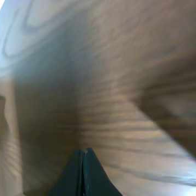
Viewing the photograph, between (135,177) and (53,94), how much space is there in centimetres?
12.5

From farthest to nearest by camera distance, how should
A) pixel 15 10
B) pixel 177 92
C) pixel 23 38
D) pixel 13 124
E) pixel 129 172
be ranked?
pixel 13 124, pixel 15 10, pixel 23 38, pixel 129 172, pixel 177 92

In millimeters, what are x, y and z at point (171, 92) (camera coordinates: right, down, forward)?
(42, -3, 106)

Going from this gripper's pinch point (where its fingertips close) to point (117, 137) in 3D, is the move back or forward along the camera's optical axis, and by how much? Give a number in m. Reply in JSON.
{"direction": "forward", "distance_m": 0.042}

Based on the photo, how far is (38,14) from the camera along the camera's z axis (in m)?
0.220

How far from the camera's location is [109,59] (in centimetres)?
13.8

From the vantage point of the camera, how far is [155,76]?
113 millimetres

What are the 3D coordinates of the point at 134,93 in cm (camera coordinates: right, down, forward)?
(2.4, -0.3, 12.4)

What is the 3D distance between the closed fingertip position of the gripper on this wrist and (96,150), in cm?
6.1

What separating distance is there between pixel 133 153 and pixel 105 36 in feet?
0.295

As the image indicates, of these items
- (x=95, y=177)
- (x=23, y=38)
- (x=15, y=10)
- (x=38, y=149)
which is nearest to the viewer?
(x=95, y=177)

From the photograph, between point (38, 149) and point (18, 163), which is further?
point (18, 163)

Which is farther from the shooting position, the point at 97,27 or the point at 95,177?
the point at 97,27

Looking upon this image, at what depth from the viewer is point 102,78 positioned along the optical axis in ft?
0.476

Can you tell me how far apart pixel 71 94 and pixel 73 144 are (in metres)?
0.051

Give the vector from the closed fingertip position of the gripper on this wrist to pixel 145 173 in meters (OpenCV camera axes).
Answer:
(0.040, 0.016, 0.026)

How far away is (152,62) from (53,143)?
14.8 centimetres

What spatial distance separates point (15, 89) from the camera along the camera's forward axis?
0.291 metres

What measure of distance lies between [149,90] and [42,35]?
0.161 metres

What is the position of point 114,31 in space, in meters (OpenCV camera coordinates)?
(0.012, -0.050, 0.134)

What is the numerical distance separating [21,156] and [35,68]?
0.153m

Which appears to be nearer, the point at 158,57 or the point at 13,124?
the point at 158,57

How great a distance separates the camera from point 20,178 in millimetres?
291

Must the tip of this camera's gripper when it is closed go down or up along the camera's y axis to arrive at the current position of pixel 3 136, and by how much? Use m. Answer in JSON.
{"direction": "down", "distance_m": 0.048}

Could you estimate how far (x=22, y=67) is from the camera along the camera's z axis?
26.5cm

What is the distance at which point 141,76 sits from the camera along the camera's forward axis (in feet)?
0.391

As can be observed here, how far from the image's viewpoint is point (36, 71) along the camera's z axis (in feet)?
0.758
